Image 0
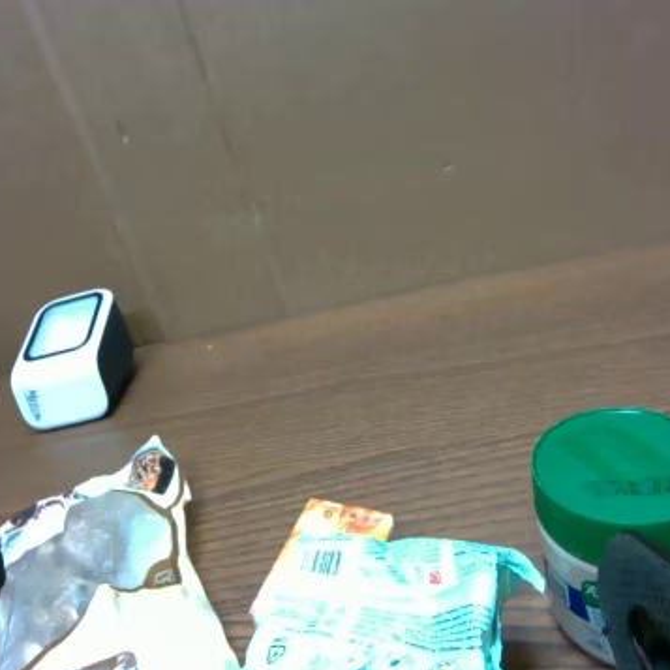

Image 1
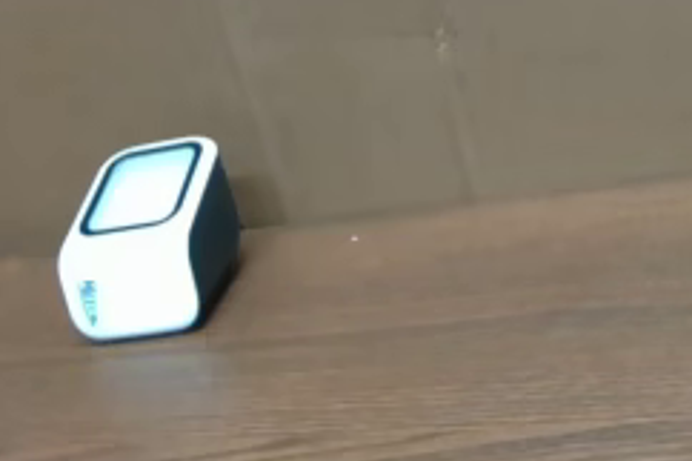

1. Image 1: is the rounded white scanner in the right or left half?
left
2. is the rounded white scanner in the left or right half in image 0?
left
